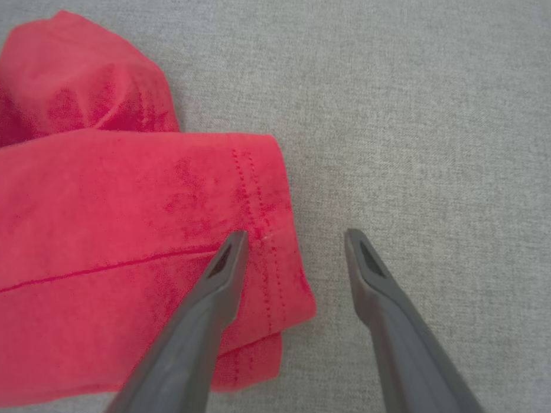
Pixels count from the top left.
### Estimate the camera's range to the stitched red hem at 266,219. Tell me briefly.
It's roughly 11.7 cm from the lens.

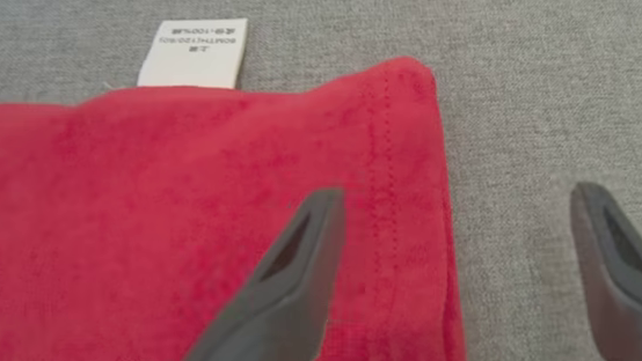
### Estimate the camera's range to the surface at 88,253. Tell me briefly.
It's roughly 16.0 cm from the lens.

